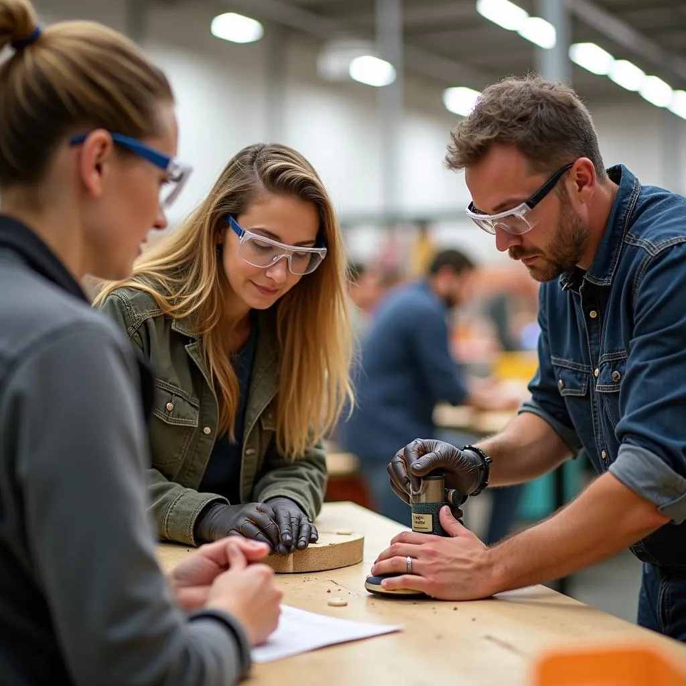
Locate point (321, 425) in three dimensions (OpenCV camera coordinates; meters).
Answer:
(-0.06, 0.21, 2.29)

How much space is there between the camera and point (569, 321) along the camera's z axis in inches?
80.0

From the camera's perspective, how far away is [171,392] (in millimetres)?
2000

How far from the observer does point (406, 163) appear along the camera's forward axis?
9023 mm

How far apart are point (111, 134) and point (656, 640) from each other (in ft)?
3.57

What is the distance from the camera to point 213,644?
1071mm

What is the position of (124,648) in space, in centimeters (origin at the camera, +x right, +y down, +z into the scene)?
(-23, 32, 92)

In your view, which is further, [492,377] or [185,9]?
[185,9]

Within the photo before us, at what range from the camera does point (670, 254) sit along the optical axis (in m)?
1.70

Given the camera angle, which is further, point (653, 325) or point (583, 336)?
point (583, 336)

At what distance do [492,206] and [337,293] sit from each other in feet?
1.78

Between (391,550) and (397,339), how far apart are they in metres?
3.09

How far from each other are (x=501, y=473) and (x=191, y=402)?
0.76 metres

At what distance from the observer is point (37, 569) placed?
3.08ft

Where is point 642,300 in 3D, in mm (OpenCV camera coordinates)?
(579, -82, 1716)

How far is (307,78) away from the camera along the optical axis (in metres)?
9.77

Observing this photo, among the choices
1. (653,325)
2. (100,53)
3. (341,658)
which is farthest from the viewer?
(653,325)

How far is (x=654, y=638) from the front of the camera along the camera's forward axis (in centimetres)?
140

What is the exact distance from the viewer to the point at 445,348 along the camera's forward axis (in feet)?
15.8

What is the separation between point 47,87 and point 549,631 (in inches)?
44.5

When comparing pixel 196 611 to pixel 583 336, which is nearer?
pixel 196 611

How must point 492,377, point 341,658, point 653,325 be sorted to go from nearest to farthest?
1. point 341,658
2. point 653,325
3. point 492,377

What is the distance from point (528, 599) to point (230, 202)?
1106 mm
